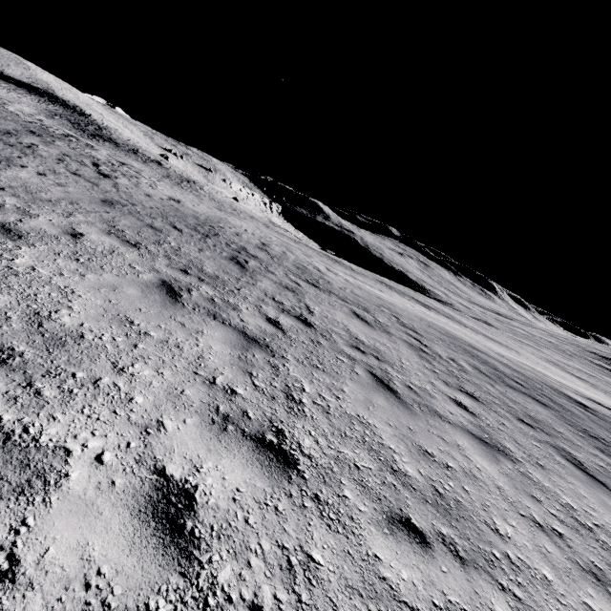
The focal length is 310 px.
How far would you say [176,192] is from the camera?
1842 cm

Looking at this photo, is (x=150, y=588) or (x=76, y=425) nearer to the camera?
(x=150, y=588)

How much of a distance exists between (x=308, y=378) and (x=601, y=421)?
11.7 metres

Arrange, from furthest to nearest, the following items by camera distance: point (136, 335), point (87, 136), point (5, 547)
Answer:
point (87, 136), point (136, 335), point (5, 547)

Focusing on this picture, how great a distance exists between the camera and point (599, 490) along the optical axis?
517 centimetres

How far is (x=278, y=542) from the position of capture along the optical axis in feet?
6.70

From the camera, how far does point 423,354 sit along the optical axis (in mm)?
8547

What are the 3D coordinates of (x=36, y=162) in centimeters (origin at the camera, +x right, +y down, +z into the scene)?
(-839, -446, 954)

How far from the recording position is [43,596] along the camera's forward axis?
134 centimetres

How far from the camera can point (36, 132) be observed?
1459 cm

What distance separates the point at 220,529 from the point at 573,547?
4.06 meters

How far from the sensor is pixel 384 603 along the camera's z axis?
1.97 m

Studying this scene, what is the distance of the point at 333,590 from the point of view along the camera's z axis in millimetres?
1909

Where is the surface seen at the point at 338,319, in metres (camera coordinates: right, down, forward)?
(0.88, 0.37, 8.13)

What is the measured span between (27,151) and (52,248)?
29.5 ft

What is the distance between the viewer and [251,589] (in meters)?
1.72

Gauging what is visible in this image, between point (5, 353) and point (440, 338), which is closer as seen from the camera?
point (5, 353)

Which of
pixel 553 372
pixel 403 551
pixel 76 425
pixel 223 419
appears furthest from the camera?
pixel 553 372

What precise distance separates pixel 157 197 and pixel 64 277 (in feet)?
35.6

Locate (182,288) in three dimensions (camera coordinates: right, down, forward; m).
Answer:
(-2.23, -0.30, 5.56)

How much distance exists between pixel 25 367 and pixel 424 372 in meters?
6.92

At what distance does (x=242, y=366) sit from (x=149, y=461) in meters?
1.84

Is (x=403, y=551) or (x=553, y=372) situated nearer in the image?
(x=403, y=551)
